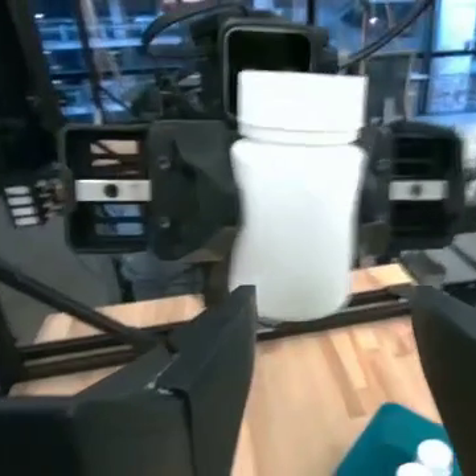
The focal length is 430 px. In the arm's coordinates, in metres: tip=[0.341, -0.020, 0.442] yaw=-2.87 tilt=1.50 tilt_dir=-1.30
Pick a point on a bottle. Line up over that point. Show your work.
Bottle: at (298, 160)
Where the gripper would land: below the image
Offset right in the image ~ -0.009 m
Offset up in the image ~ 0.018 m
Image right, in the arm's axes = (cos(yaw), sin(yaw)) = (cos(-2.87), sin(-2.87)) = (-0.963, -0.268)
Image up, in the arm's axes = (-sin(yaw), cos(yaw)) = (0.268, -0.963)
Move = offset right * image right + offset up * image up = -0.009 * (-0.963, -0.268) + 0.018 * (0.268, -0.963) = (0.013, -0.015) m
Goal = tip + move = (0.341, -0.020) + (0.013, -0.015) = (0.354, -0.035) m
Length of the move = sqrt(0.013**2 + (-0.015)**2) = 0.01985 m
Lined up before moving (within 0.02 m)? 0.01985 < 0.02, so yes
